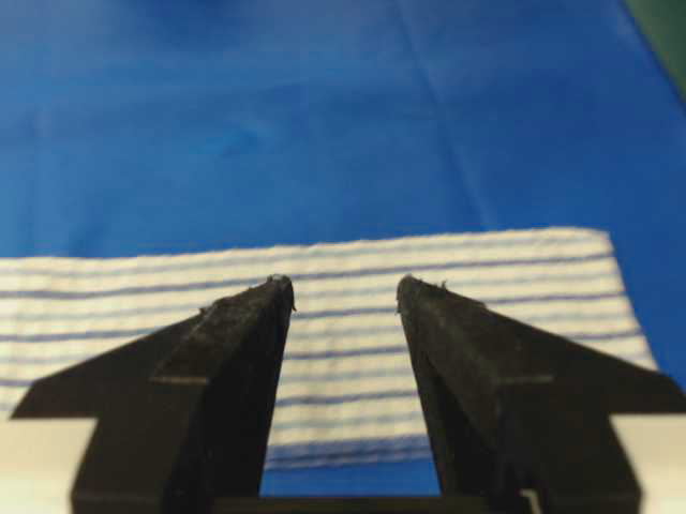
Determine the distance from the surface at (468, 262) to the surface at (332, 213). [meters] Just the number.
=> 0.086
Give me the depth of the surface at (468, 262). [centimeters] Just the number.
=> 40.4
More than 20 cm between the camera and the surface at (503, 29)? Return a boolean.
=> True
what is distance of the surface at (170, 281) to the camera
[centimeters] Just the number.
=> 39.0
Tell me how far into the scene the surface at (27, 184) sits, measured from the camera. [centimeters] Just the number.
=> 42.5
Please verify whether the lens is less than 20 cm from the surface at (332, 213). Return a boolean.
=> False
